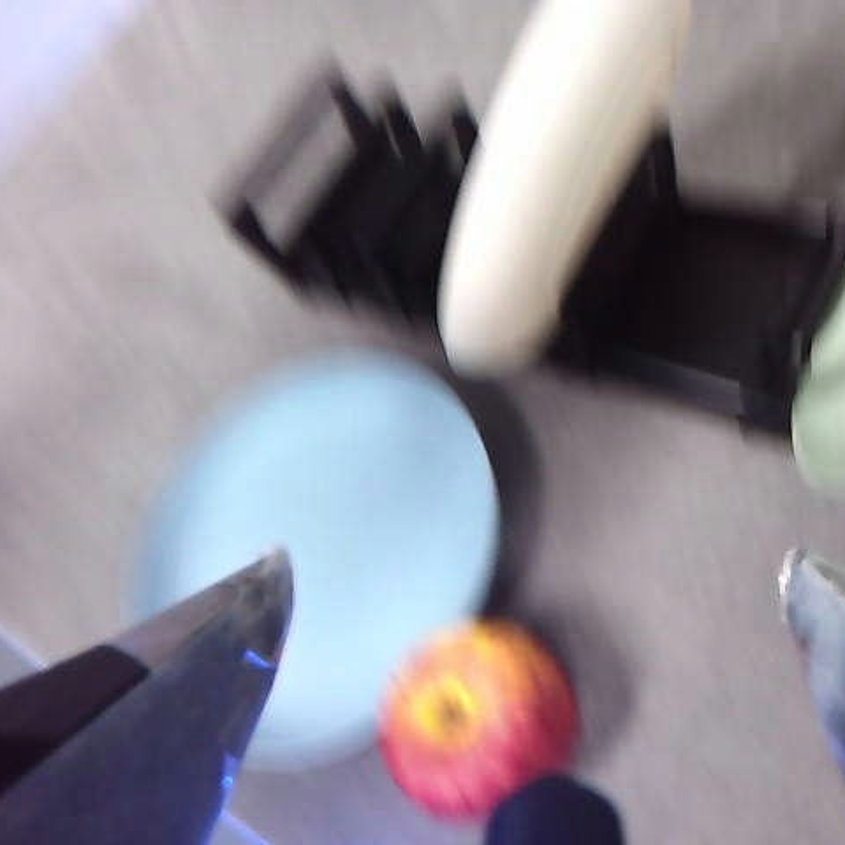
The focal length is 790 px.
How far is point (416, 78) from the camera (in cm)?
55.7
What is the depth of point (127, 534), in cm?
45.8
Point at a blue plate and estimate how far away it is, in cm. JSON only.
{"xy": [326, 529], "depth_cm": 41.0}
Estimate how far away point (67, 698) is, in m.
0.083
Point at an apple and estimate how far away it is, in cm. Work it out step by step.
Location: (479, 712)
Opposite edges: (389, 772), (557, 663)
Apparent size = sqrt((557 - 389)^2 + (772 - 663)^2) = 200 px
True size: about 7.1 cm
Depth = focal length * true size / apparent size = 790 * 7.1 / 200 = 28.0 cm
